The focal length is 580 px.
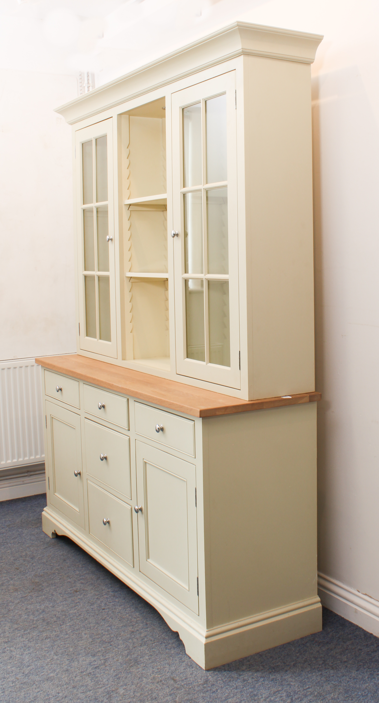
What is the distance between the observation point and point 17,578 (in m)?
2.61

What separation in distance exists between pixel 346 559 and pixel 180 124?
1753 millimetres

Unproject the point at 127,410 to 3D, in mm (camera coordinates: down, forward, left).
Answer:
(239, 2363, 249)

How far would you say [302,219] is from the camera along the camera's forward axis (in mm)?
2016

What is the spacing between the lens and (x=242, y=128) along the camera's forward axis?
6.14ft

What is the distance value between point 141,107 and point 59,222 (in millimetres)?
1357

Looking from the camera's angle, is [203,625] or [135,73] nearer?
[203,625]

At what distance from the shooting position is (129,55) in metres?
3.32

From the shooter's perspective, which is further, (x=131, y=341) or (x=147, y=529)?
(x=131, y=341)

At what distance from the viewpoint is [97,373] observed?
2.64 meters

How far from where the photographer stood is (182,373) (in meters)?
2.29

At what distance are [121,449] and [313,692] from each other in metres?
1.12

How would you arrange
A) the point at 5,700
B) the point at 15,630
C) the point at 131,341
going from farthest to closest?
the point at 131,341 > the point at 15,630 > the point at 5,700

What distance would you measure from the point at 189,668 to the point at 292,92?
1960 millimetres

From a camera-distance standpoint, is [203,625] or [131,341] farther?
[131,341]

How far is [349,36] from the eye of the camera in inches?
78.8

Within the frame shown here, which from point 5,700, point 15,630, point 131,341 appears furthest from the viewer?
point 131,341

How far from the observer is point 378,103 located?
1.93m

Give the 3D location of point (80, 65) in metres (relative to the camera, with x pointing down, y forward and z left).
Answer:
(-1.74, 3.56, 0.66)

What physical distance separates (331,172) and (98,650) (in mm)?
1906

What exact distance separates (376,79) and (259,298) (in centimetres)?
82

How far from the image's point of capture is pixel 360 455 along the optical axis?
2.14 meters

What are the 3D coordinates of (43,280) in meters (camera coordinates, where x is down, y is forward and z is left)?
(-0.45, 3.64, 0.91)
